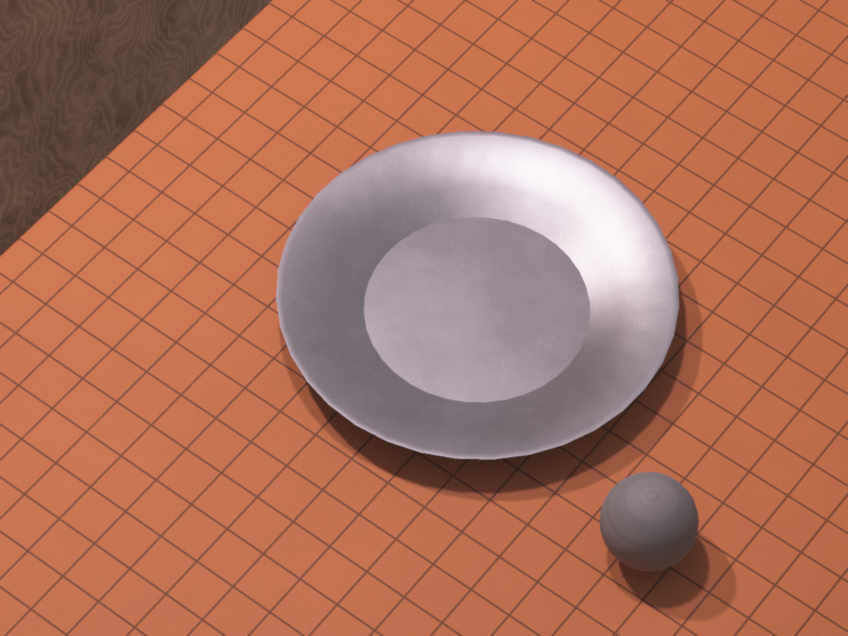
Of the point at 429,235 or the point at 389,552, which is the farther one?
the point at 429,235

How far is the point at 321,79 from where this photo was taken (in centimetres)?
137.6

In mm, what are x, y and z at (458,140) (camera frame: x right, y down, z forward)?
(16, -85, 1330)

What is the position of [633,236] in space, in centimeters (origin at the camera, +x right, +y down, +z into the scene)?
(9.8, -3.8, 130.1)

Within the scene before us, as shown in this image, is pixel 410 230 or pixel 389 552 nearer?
pixel 389 552

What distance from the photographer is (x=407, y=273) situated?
130.3 cm

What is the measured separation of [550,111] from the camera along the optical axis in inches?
53.71

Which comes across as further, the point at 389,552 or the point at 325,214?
the point at 325,214

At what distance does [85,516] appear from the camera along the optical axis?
123.2 centimetres

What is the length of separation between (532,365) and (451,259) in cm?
7.0

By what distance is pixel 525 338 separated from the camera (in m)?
1.282

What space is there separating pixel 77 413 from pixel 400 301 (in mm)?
158

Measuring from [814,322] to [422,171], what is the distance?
198 mm

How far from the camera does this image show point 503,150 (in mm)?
1329

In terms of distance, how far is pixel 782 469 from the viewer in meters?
1.247

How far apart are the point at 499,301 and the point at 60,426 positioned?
0.210 meters

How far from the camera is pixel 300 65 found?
1381 millimetres
